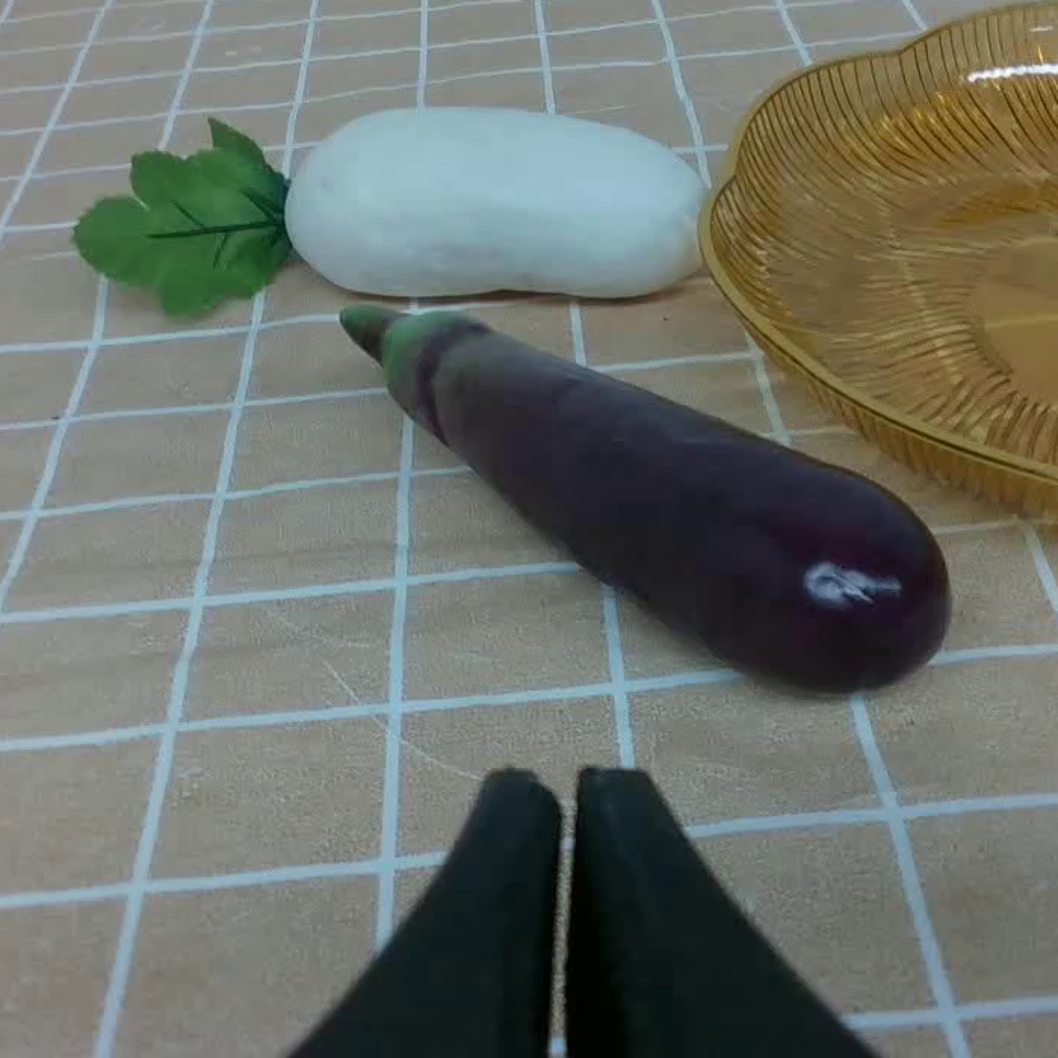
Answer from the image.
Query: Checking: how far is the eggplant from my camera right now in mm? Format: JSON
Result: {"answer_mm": 245}
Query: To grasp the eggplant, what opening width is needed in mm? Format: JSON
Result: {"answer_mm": 39}
